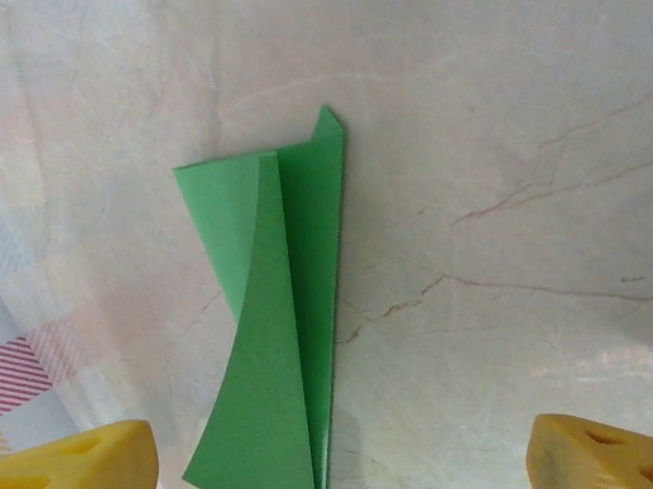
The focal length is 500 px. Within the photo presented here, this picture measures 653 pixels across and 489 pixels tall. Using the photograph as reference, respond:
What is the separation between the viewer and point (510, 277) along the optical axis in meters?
0.112

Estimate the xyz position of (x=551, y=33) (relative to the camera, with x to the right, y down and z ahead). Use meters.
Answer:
(0.040, -0.037, 0.087)

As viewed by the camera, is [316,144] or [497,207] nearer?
[497,207]

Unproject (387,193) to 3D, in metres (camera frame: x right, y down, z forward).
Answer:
(0.016, -0.013, 0.128)

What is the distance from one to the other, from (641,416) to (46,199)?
35.3cm

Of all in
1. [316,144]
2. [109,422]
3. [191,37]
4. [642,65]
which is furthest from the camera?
[109,422]

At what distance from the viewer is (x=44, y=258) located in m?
0.408

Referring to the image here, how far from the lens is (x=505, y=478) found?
0.139 metres

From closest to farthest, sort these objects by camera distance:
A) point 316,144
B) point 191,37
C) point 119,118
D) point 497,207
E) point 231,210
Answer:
point 497,207 → point 316,144 → point 191,37 → point 231,210 → point 119,118

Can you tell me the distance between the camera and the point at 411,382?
0.494ft

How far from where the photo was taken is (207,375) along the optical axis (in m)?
0.264

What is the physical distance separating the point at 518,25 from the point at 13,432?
31.35 inches

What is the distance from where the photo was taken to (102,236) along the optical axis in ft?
0.949

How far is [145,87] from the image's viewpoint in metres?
0.189

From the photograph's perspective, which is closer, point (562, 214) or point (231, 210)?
point (562, 214)

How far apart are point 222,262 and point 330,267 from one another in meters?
0.065

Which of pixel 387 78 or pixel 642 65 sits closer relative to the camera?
pixel 642 65

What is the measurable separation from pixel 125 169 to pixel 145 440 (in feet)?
0.549

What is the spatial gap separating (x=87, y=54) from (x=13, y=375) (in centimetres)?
63.6

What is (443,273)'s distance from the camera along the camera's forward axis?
125 millimetres

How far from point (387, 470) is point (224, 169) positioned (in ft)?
0.407

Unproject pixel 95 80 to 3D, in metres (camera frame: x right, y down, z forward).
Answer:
(-0.099, -0.070, 0.215)

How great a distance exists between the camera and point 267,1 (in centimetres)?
13.1
